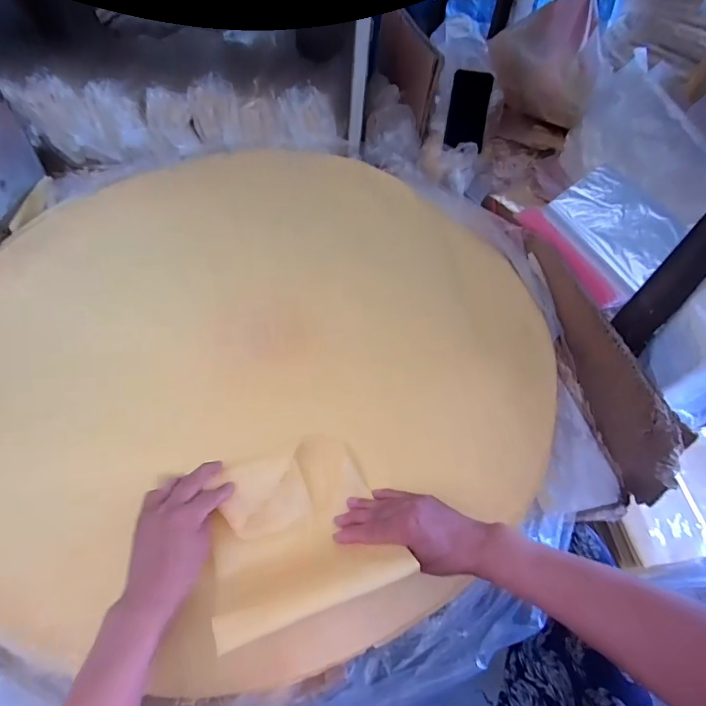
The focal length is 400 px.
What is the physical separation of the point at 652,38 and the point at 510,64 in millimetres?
910

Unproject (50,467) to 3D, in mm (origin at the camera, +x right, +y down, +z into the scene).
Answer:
(-348, 132, 460)

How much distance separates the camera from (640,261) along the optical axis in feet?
1.924

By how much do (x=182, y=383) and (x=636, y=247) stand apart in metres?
0.701

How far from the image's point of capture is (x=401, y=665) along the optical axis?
410mm

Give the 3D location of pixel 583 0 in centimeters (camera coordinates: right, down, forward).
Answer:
(44.5, -68.2, 77.5)

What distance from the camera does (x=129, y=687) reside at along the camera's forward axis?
29.3 centimetres

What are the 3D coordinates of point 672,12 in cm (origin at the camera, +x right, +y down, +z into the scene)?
(103.6, -110.4, 129.7)

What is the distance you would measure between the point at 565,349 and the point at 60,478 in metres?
0.690

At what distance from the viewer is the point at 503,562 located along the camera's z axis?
0.352 m

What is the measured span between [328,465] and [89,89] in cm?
81.1

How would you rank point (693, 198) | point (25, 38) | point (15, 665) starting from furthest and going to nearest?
1. point (25, 38)
2. point (693, 198)
3. point (15, 665)

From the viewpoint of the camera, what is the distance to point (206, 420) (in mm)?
589

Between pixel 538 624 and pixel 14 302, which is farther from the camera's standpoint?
pixel 14 302

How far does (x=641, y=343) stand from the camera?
1.656 feet

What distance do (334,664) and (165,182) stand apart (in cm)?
74.0

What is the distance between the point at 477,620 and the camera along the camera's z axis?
16.64 inches

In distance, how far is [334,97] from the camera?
3.022ft

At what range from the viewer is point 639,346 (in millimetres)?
509

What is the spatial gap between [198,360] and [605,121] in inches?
29.28

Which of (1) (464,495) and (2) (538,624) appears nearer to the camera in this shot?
(2) (538,624)

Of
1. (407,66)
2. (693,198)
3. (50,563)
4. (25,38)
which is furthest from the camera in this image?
(25,38)

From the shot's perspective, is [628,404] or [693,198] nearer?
[628,404]
